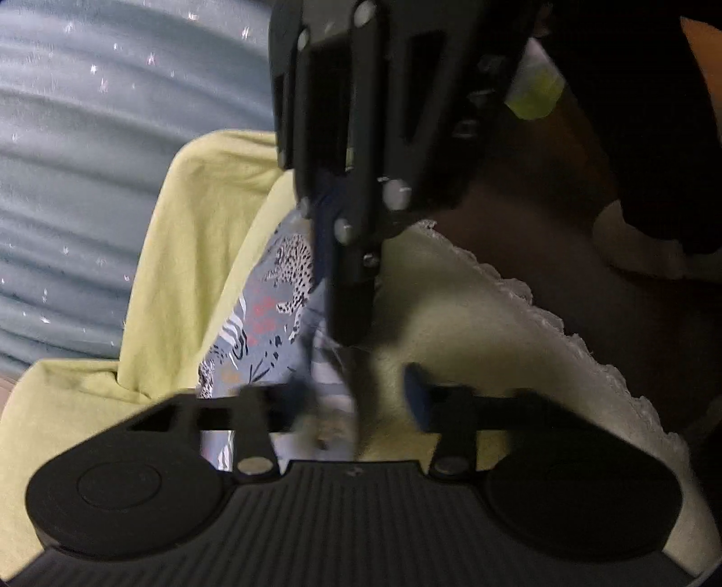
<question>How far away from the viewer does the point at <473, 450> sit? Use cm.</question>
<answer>6.6</answer>
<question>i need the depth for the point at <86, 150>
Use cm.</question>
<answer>50.6</answer>
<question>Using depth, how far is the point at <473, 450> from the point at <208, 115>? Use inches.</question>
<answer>27.8</answer>
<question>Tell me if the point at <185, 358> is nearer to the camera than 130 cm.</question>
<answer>Yes.</answer>
